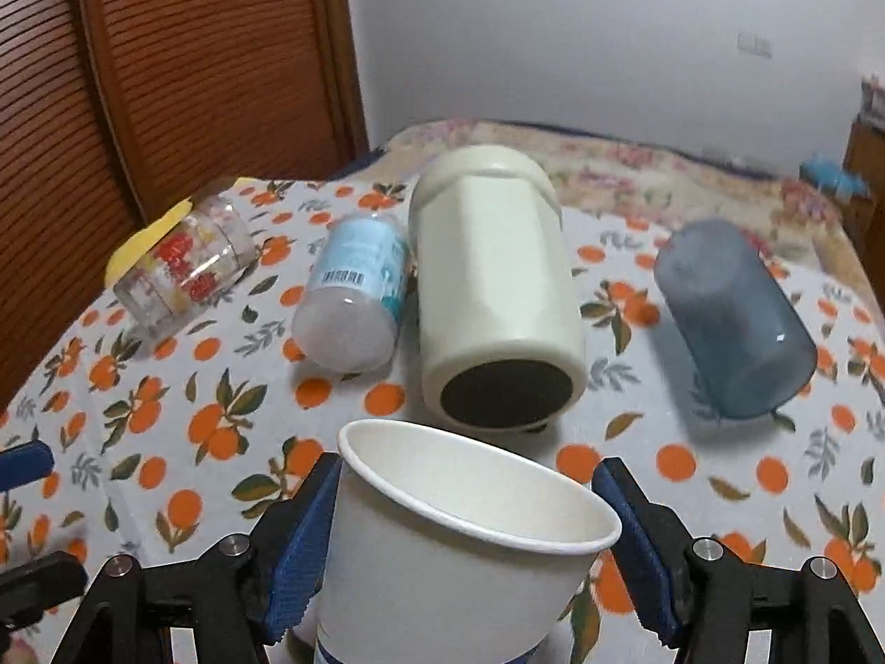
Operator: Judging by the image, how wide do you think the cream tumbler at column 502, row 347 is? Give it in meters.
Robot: 0.066 meters
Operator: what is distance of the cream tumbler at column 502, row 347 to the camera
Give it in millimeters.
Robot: 151 millimeters
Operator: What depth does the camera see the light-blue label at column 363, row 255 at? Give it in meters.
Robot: 0.215 meters
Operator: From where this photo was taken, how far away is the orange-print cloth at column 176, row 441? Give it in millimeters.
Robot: 198 millimeters
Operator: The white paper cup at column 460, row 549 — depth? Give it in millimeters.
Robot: 71 millimeters
